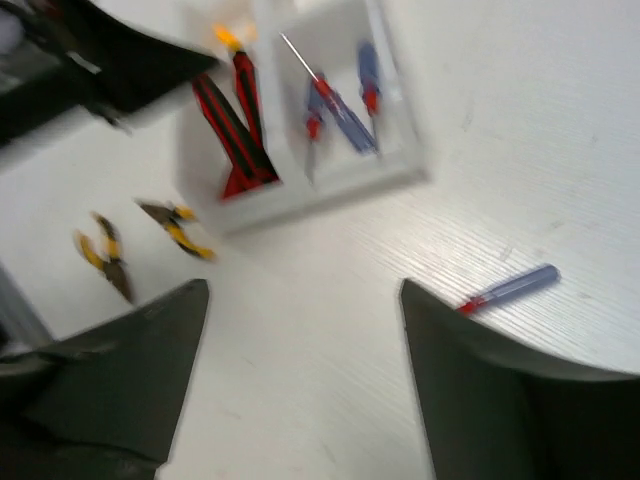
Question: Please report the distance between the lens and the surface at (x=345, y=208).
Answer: Approx. 0.404 metres.

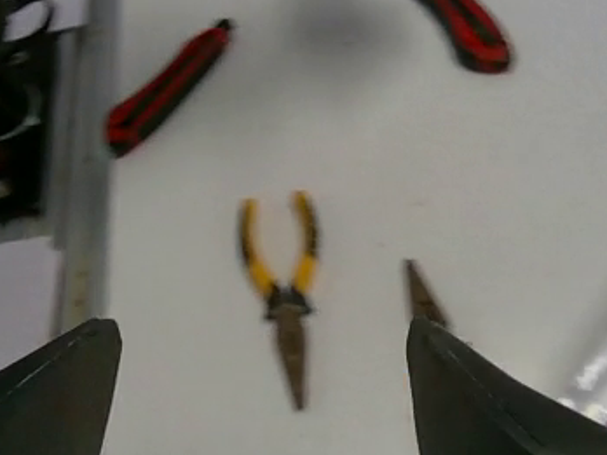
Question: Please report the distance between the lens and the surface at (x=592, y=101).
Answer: Approx. 0.524 metres.

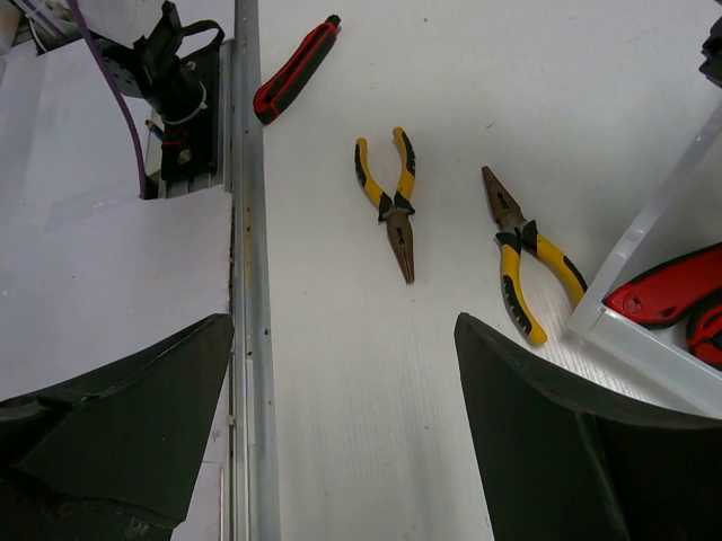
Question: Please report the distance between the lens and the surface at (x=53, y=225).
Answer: Approx. 0.555 metres.

